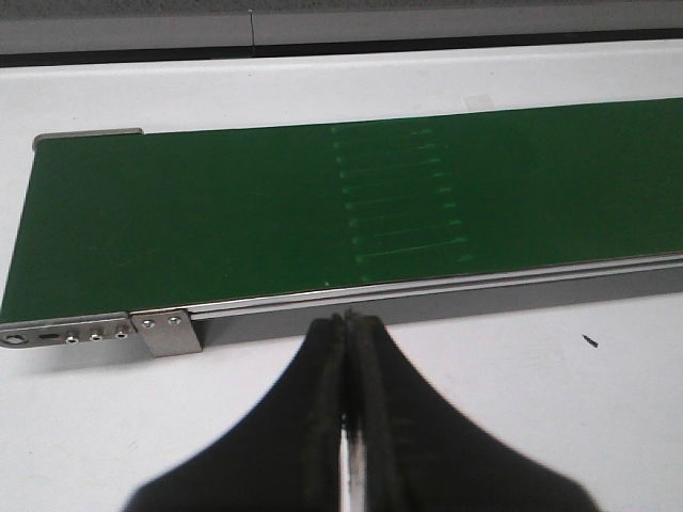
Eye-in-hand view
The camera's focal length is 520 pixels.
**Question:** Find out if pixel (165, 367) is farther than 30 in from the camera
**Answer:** nope

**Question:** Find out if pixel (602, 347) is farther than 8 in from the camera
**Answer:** yep

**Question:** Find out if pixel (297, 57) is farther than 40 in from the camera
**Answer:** nope

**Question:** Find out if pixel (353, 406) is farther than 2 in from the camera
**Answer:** yep

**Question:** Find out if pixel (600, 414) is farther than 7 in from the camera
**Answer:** yep

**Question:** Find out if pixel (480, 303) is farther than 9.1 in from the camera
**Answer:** yep

